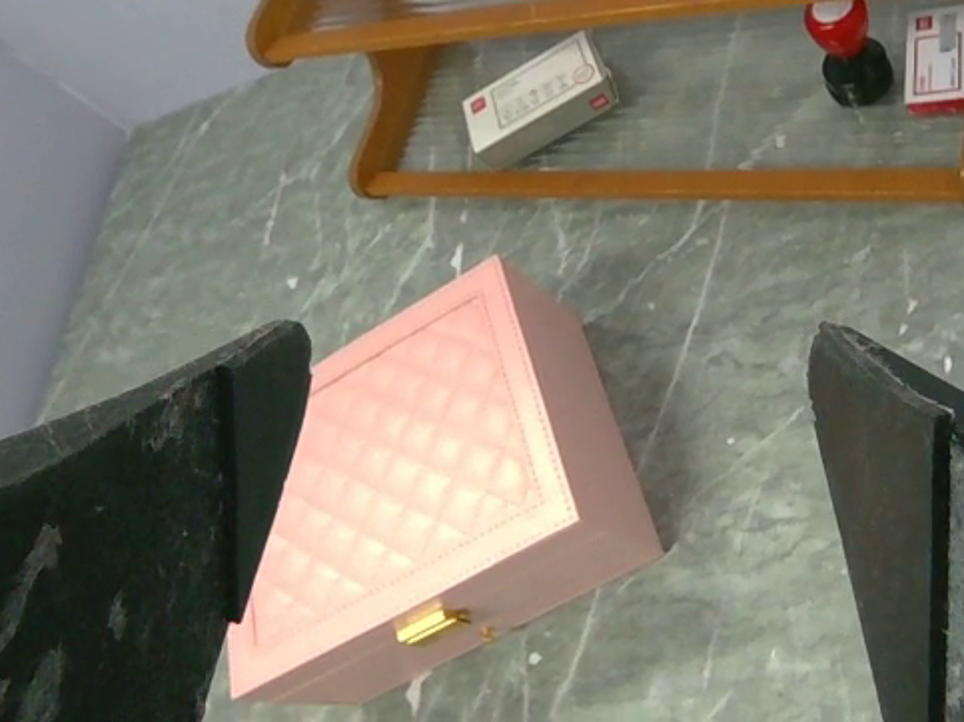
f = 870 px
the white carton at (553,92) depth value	633 mm
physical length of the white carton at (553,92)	114 mm
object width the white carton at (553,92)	62 mm
